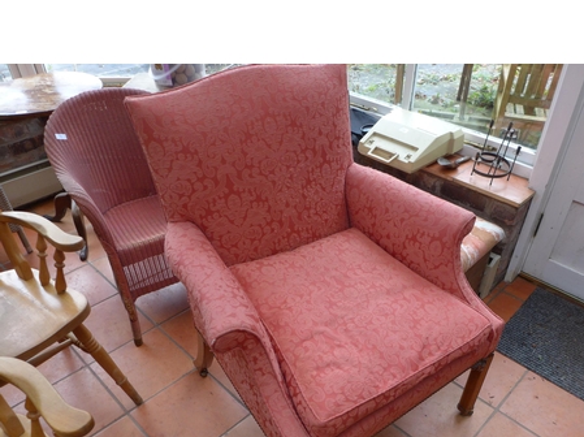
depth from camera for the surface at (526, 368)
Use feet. 6.0 feet
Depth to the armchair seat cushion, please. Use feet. 4.7 feet
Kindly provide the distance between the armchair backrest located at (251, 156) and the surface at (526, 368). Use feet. 3.3 feet
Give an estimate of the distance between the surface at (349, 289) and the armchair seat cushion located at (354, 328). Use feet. 0.5 feet
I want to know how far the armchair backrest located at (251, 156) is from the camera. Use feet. 5.0 feet
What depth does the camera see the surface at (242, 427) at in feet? 5.5 feet
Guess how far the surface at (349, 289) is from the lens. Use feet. 5.0 feet
